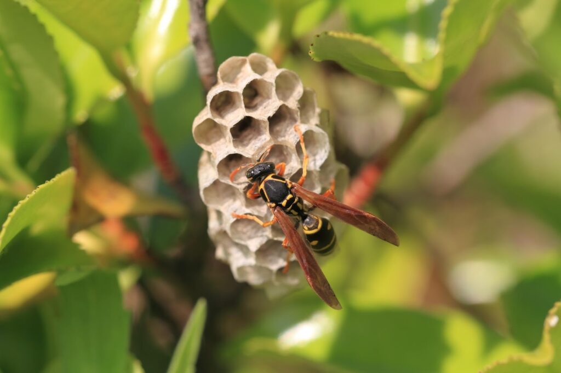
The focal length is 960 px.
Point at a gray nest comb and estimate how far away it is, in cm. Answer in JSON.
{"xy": [241, 140], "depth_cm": 14.1}
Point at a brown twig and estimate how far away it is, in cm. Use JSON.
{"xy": [156, 143], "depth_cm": 14.8}
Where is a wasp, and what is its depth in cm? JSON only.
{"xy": [302, 215], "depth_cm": 15.2}
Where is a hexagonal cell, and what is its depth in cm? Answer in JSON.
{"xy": [314, 146], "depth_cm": 13.8}
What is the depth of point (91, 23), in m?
0.13
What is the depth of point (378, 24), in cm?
15.2
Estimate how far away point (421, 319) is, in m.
0.15
